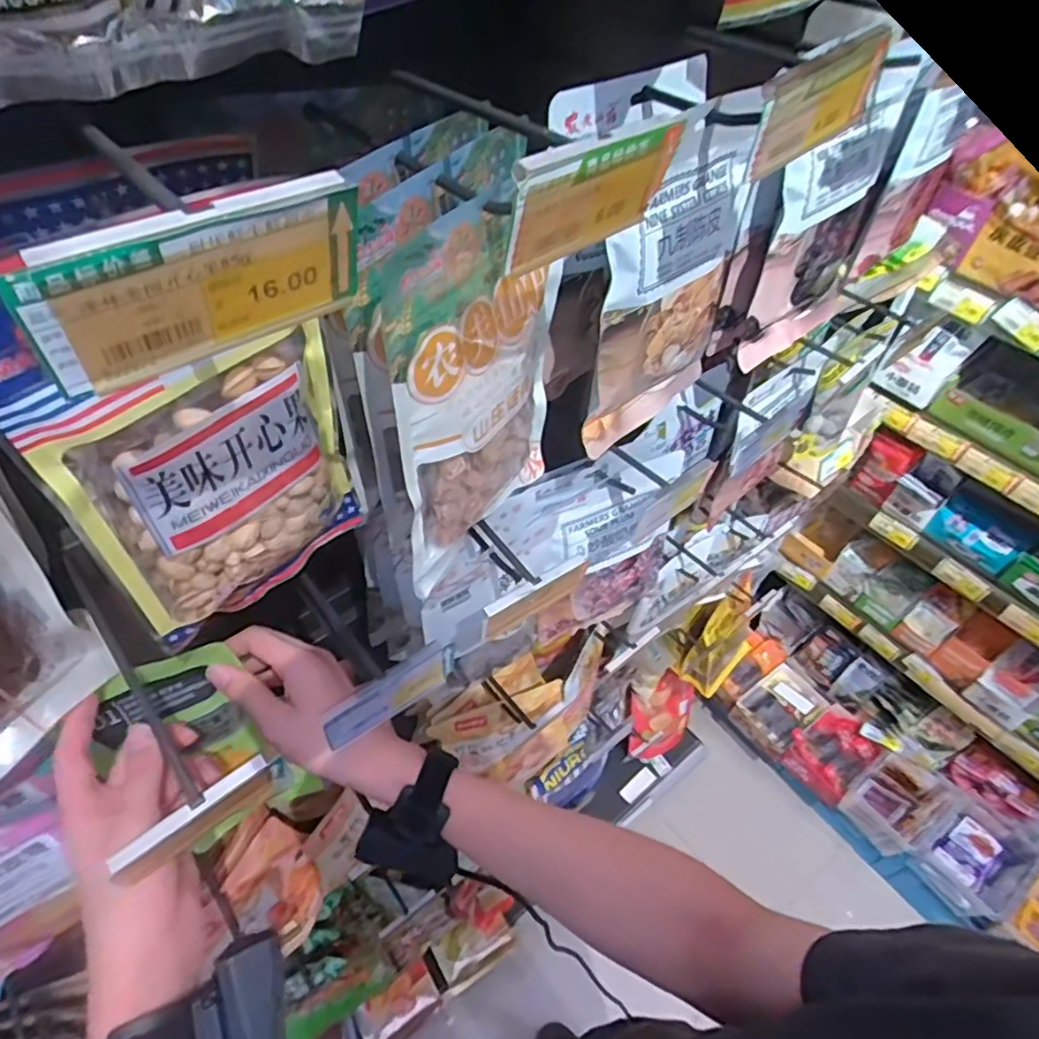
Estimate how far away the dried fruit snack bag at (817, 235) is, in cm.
52.9
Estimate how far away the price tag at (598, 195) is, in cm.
24.6
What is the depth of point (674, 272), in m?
0.41
